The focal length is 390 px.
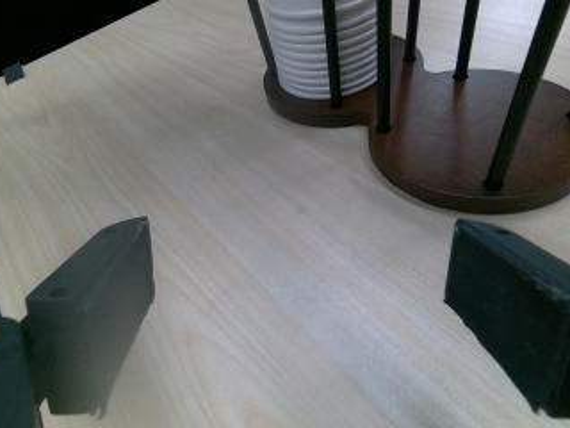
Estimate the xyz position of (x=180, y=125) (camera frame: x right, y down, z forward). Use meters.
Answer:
(-0.075, -0.064, 0.275)

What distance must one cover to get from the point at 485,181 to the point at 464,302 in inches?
3.91

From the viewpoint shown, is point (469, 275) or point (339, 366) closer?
point (469, 275)

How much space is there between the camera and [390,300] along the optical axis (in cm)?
16.0

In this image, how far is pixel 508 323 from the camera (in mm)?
80

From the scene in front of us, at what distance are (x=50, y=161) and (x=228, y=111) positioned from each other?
5.41 inches

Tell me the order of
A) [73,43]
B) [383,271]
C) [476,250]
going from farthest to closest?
[73,43], [383,271], [476,250]

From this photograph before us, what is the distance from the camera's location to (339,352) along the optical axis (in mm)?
149

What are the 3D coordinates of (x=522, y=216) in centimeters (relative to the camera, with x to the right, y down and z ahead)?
(10.5, 0.1, 17.6)

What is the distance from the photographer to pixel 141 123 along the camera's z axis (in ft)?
0.940

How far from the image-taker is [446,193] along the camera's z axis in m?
0.179

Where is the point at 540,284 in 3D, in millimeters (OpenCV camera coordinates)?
(45, 12, 71)

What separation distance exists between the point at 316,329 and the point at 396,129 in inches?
4.68

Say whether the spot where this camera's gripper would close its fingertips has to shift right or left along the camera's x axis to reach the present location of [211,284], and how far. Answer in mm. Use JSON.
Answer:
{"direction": "left", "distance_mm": 38}

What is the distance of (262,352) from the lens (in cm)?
15.4

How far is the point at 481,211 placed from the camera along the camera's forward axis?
17.8 centimetres

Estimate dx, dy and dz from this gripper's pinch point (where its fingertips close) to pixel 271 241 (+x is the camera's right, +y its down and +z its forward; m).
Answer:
(-0.010, 0.007, 0.078)

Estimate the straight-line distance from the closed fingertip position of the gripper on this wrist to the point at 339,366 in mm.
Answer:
63

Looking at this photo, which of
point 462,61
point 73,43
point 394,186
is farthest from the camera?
point 73,43

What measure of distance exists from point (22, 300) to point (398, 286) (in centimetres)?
18.6

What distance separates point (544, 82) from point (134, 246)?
0.758 ft

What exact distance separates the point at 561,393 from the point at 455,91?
0.194m

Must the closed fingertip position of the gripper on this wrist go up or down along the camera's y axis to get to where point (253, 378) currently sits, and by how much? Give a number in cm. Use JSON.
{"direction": "down", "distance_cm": 5.7}

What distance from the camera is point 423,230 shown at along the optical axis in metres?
0.179

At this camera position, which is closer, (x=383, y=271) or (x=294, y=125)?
(x=383, y=271)

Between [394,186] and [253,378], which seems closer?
[253,378]

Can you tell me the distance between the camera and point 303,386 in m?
0.143
